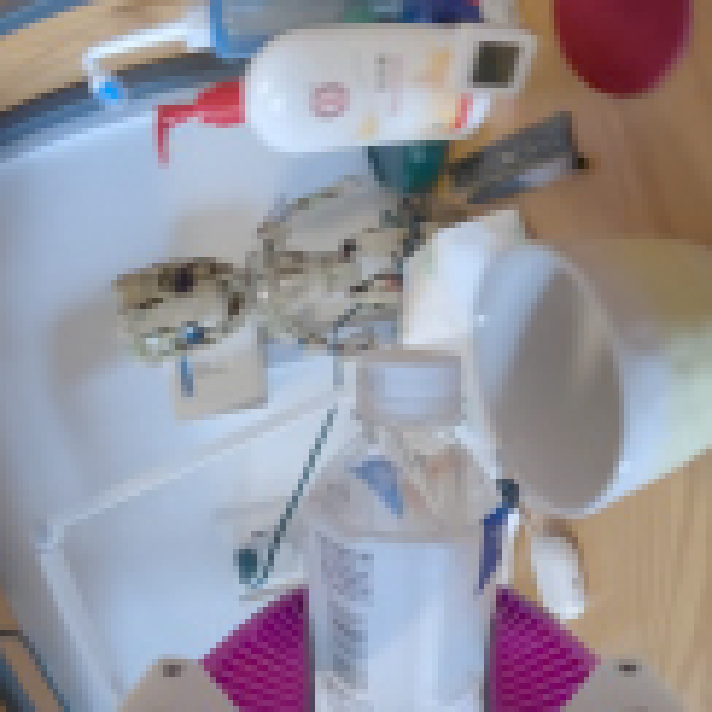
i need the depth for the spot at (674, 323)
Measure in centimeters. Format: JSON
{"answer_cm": 11.8}
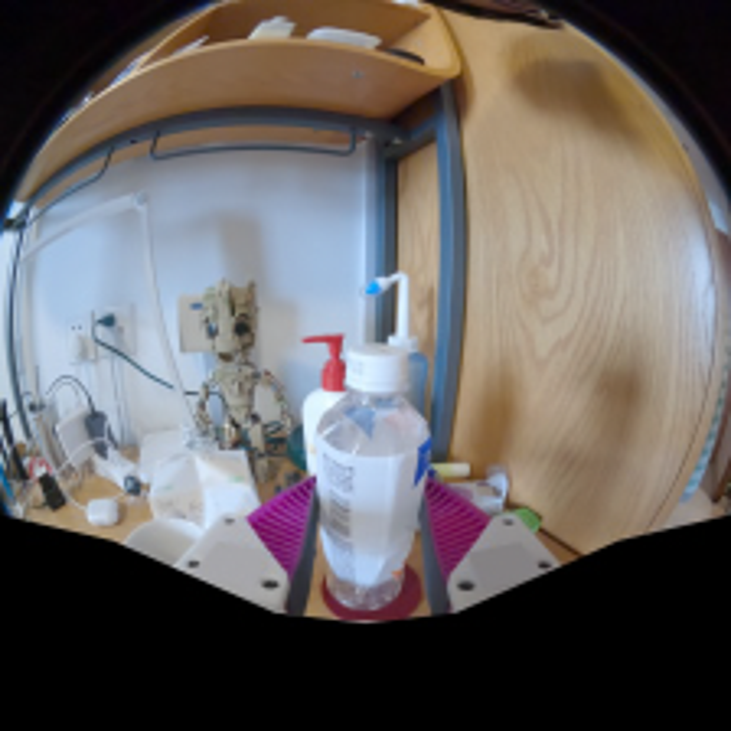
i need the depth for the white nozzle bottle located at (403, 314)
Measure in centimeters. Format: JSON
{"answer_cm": 34.9}
